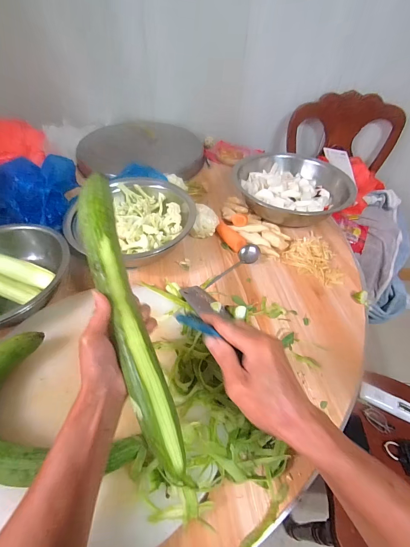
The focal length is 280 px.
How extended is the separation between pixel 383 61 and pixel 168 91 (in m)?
0.724

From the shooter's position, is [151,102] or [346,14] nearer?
[346,14]

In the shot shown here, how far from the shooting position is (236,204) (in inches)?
32.11

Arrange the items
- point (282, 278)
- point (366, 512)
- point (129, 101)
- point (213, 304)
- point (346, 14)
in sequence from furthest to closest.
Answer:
point (129, 101), point (346, 14), point (282, 278), point (213, 304), point (366, 512)

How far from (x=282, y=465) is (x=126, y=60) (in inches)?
49.13

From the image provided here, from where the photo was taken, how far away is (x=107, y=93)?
1.054 meters

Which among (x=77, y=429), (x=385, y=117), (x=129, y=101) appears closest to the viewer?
(x=77, y=429)

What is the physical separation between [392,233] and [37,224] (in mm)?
1099

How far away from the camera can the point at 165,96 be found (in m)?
1.069

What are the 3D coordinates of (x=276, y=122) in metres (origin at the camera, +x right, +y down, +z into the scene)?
(0.273, -0.578, 1.074)

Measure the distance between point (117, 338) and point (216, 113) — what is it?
1.038 m

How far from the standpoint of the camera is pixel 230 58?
0.980 m

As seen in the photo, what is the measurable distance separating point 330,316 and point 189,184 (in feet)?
1.897

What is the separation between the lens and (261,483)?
1.297 ft

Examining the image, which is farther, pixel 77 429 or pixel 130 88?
pixel 130 88

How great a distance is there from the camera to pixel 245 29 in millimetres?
913

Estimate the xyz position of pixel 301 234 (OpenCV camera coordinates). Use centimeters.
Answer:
(26.0, -10.5, 75.5)

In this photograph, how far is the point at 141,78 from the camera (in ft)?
3.385

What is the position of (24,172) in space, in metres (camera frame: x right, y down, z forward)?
(-0.398, -0.224, 0.620)

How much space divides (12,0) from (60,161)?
660 mm

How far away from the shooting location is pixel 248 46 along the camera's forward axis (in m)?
0.945

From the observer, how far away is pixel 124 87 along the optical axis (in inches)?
41.14

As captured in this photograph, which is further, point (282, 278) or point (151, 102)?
point (151, 102)
